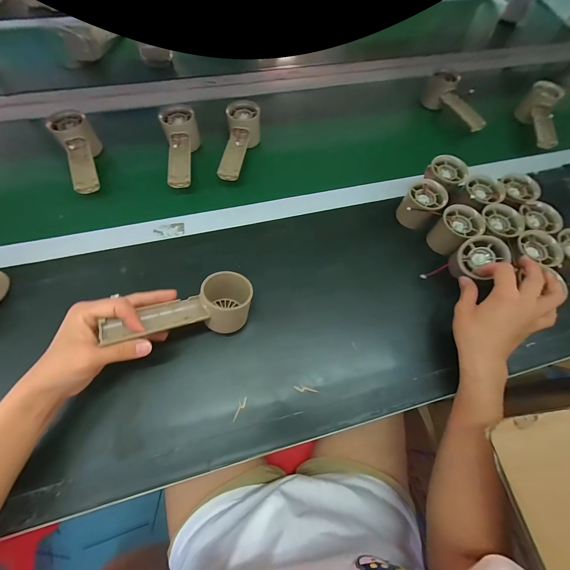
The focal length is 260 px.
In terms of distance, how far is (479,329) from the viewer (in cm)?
29.2

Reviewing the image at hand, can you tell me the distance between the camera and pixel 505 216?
0.38 meters

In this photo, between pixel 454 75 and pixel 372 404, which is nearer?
pixel 372 404

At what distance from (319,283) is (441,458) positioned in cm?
26.6

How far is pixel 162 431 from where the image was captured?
0.953 feet

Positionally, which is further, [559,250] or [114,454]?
[559,250]

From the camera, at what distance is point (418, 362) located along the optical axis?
33.9 centimetres

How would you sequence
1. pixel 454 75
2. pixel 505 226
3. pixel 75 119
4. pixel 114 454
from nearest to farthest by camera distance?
pixel 114 454, pixel 505 226, pixel 75 119, pixel 454 75

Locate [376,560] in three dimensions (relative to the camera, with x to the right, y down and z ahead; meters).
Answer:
(0.088, 0.266, 0.255)

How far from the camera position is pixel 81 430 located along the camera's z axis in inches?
11.23

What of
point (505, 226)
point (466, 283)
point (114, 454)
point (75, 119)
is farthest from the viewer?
point (75, 119)

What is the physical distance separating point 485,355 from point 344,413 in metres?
0.17

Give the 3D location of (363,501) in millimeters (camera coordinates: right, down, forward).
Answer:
(112, 309, 376)

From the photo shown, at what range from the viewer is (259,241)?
434 millimetres

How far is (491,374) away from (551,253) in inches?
8.36

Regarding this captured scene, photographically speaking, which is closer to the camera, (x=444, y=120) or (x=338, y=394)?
(x=338, y=394)

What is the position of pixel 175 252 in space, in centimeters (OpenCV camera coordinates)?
(-16.4, -4.9, 39.4)

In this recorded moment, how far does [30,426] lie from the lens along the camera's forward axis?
0.790 ft

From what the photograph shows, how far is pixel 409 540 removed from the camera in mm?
371

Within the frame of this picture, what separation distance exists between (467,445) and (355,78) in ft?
2.35

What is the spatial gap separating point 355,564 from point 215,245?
0.41m

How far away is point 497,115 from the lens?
2.179ft

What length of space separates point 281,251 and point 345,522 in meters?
0.39
